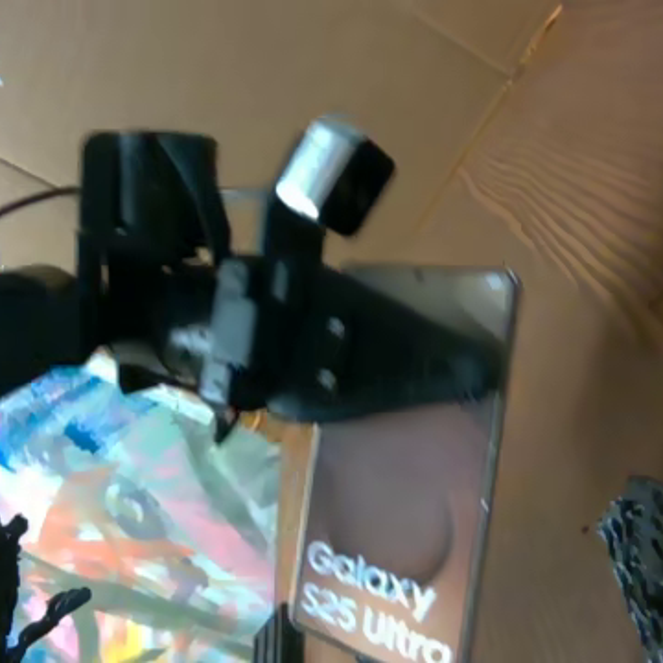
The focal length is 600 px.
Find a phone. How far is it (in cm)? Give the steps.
Location: (404, 463)
Endpoints: (315, 447), (493, 473)
Size in the image = √((493 - 315)² + (473 - 447)²) = 180 px
Actual size ≈ 7.5 cm
Distance from the camera = focal length · actual size / size in the image = 600 · 7.5 / 180 = 25.0 cm
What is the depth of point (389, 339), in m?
0.233
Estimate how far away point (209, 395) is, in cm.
23.6
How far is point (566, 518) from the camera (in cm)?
32.1
